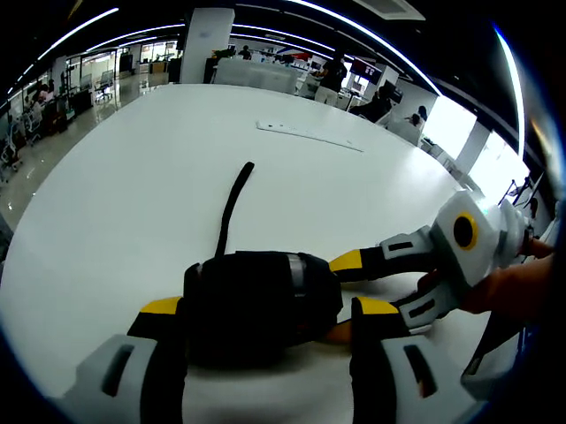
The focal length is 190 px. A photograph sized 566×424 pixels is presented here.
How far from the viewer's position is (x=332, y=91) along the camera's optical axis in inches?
86.33

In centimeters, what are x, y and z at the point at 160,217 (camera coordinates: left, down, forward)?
(12.2, 0.2, 16.8)

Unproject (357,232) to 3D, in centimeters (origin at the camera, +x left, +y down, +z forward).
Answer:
(-10.5, 2.2, 22.7)

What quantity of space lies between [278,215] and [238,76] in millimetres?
940

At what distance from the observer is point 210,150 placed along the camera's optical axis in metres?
0.274

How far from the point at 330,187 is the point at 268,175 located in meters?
0.098

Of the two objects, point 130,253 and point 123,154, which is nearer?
point 130,253

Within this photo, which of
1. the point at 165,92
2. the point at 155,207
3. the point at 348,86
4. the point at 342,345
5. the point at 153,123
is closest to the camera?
the point at 342,345

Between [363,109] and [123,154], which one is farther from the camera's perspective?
[363,109]

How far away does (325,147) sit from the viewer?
15.55 inches

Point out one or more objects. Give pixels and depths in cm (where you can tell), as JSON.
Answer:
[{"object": "square pillar", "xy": [204, 43]}, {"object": "white power strip", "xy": [310, 134], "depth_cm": 43.1}]

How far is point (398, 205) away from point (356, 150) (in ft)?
0.701

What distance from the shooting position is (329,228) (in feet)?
0.717

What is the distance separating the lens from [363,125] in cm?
77.2

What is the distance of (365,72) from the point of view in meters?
2.384

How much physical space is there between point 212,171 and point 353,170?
0.270 metres

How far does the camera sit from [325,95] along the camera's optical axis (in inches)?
89.26

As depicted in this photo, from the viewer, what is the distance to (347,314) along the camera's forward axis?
148 mm
